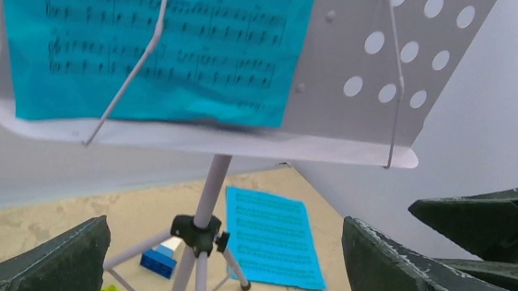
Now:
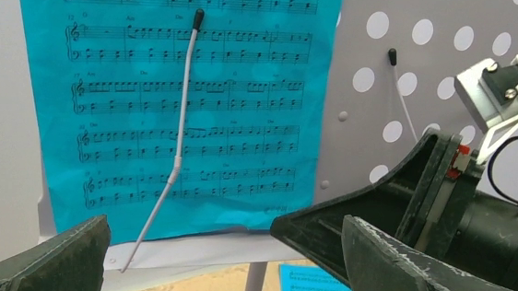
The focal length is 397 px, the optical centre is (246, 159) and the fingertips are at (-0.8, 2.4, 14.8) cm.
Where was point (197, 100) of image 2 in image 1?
out of view
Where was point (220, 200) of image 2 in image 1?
[194, 86]
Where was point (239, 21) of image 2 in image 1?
out of view
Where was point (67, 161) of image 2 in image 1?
[32, 12]
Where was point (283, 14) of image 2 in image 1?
out of view
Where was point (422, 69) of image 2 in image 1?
out of view
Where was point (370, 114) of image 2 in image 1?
[357, 20]
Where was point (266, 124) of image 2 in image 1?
[253, 10]
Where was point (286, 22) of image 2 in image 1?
out of view
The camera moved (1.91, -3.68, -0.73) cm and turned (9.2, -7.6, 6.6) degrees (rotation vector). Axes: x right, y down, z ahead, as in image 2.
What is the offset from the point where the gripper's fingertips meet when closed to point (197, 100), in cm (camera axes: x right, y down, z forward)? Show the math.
Same point in image 1: out of view, so can't triangulate
Estimated depth ≈ 28.5 cm
Right of the camera = (x - centre x) · depth / focal length = (197 - 246) · 28.5 / 397 = -3.5 cm
Down from the camera = (y - centre y) · depth / focal length = (100 - 159) · 28.5 / 397 = -4.2 cm
Offset = (right, down, depth) - fingertips = (-3.5, -4.2, 28.5) - (-0.8, 2.4, 14.8) = (-2.7, -6.6, 13.7) cm
Would the fingertips close on that exact spot? no
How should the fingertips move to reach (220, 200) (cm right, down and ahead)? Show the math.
Same point in image 1: (194, 86)
Lens distortion: small
Corrected for the turn = (194, 86) rotated by (-9.2, 7.6, -6.6) degrees = (243, 154)
Disparity in y = 154 - 200 = -46 px
Pixels from centre = 154 - 159 = -5 px
Depth = (focal length · move down - pixels from centre · move ahead) / disparity = (397 · (-3.68) - (-5) · (-0.73)) / (-46) = (-1460.96 - 3.65) / (-46) = -1464.61 / (-46) = 31.8 cm
Right of the camera = (x - centre x) · depth / focal length = (220 - 246) · 31.8 / 397 = -2.1 cm
Down from the camera = (y - centre y) · depth / focal length = (200 - 159) · 31.8 / 397 = 3.3 cm
Offset = (right, down, depth) - fingertips = (-2.1, 3.3, 31.8) - (-0.8, 2.4, 14.8) = (-1.3, 0.9, 17.0) cm
Would the fingertips close on that exact spot? no
